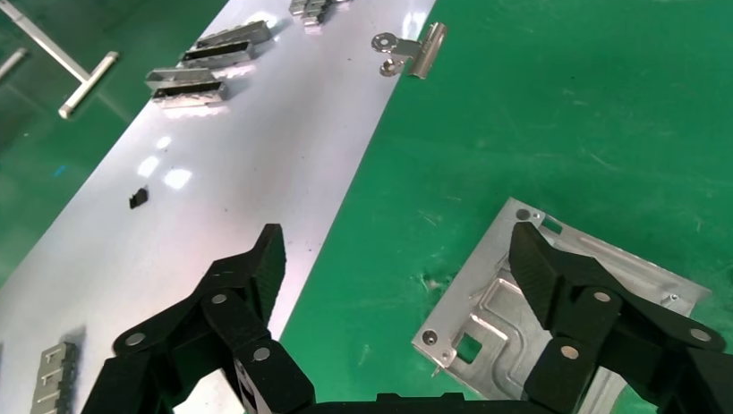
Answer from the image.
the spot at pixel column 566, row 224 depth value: 9.3 in
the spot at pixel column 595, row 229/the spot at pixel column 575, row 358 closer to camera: the spot at pixel column 575, row 358
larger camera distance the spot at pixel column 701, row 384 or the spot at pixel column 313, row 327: the spot at pixel column 313, row 327
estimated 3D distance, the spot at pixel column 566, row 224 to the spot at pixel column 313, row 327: 6.7 in
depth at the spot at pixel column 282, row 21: 25.4 in
